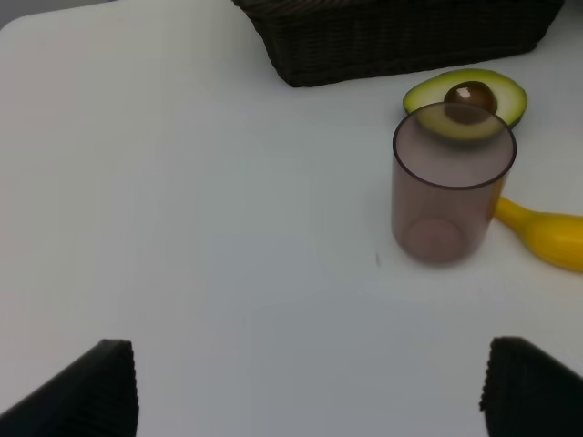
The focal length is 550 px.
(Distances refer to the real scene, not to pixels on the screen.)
The segment joining pixel column 437, row 128 and pixel column 393, row 173 has a length of 37 millimetres.
The depth of pixel column 276, row 401 is 326 millimetres.
From pixel column 551, row 401 to pixel column 276, row 401 it is 252 millimetres.
Checking pixel column 437, row 128 against pixel column 564, row 75, the farther from the camera turns out to be pixel column 564, row 75.
The straight-line distance between pixel column 205, row 332 and pixel column 564, row 75 is 365 millimetres.
Looking at pixel column 551, row 401 and pixel column 393, row 173, the one further back is pixel column 393, row 173.
From the lens, pixel column 205, row 332 is about 353 millimetres away.
From the lens, pixel column 459, row 205 is about 309 millimetres away.
